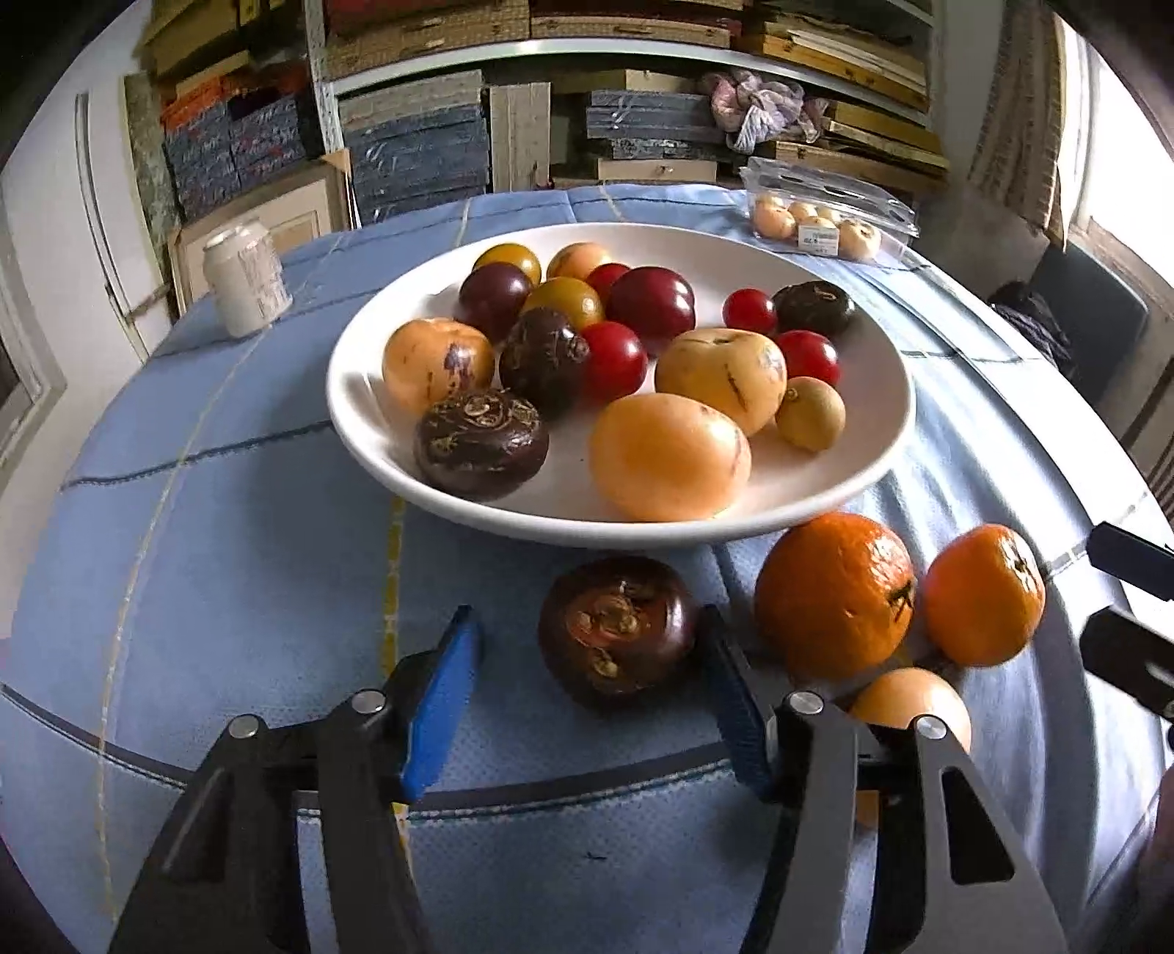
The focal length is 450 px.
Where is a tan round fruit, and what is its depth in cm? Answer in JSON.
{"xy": [666, 459], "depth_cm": 10.4}
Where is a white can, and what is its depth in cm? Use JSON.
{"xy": [242, 266], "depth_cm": 22.8}
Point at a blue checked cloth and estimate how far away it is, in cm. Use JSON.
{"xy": [221, 564], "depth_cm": 13.9}
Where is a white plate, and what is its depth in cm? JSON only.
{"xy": [792, 485], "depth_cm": 14.0}
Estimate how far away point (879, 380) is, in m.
0.160
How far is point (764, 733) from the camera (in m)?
0.069
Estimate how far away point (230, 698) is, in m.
0.106
